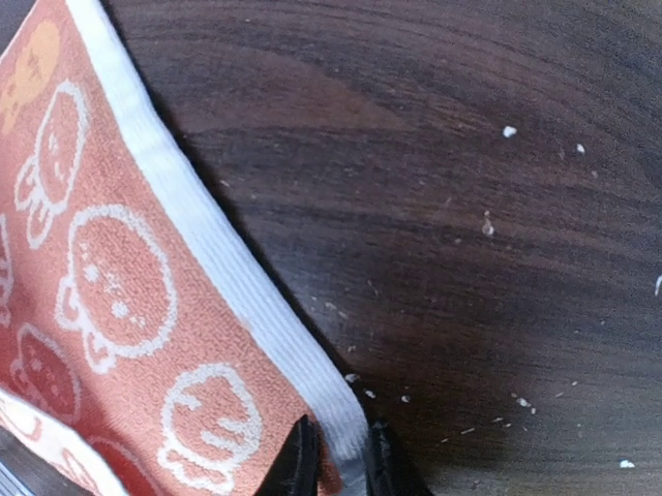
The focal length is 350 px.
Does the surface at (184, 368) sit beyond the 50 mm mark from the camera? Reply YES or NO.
YES
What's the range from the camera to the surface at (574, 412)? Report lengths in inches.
3.2
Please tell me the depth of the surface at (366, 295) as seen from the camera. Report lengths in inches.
3.5
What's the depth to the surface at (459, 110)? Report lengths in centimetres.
8.1
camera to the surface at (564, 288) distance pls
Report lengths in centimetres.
8.0
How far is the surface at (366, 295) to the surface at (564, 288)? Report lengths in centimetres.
5.4
